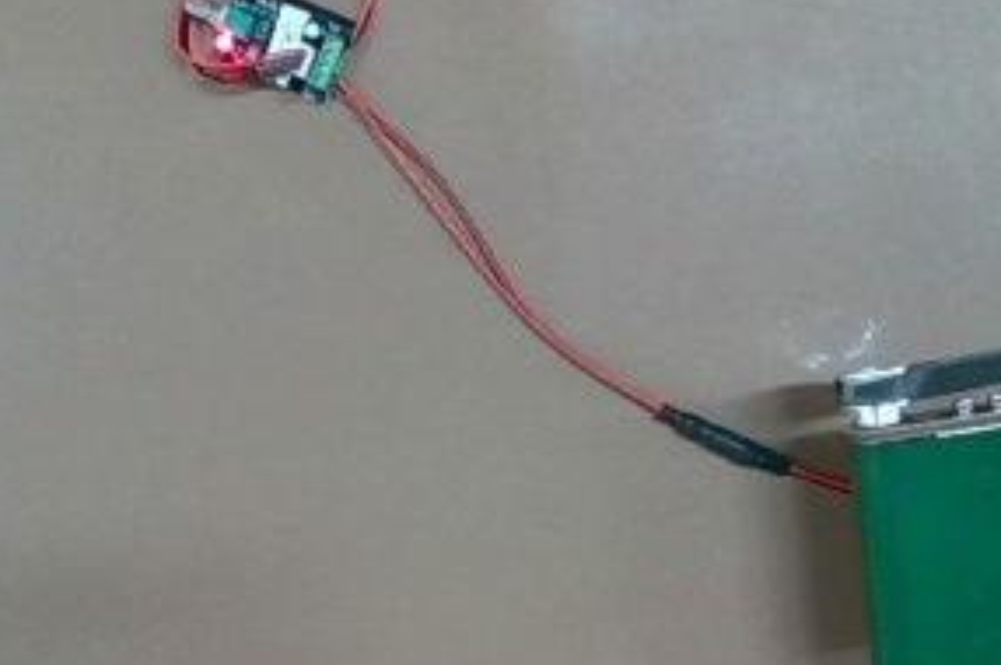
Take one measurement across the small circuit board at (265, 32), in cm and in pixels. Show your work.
True size ≈ 5.1 cm
Opposite edges: (220, 11), (338, 66)
Apparent size = √((338 − 220)² + (66 − 11)²) = 130 px
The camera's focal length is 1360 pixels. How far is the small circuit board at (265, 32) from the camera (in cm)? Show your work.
Distance = focal length × true size / apparent size = 1360 × 5.1 / 130 = 53.4 cm
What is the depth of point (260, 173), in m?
0.557
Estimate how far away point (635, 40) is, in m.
0.551
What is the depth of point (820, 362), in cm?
57.3
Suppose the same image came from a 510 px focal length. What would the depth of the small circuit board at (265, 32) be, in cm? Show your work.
Distance = focal length × true size / apparent size = 510 × 5.1 / 130 = 20.0 cm
